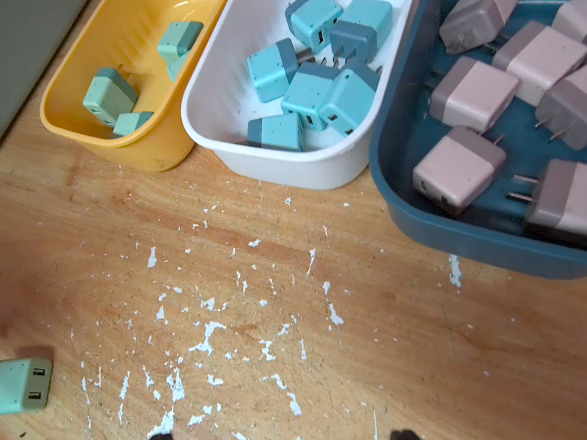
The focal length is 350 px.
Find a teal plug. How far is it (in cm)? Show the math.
Location: (314, 10)
Endpoints: (296, 0), (329, 33)
Apparent span = √((329 − 296)² + (33 − 0)²) = 47 px
True span ≈ 4.7 cm
Distance = focal length × true span ÷ apparent span = 350 × 4.7 ÷ 47 = 35.0 cm
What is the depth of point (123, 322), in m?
0.31
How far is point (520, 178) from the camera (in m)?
0.25
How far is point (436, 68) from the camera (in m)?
0.29
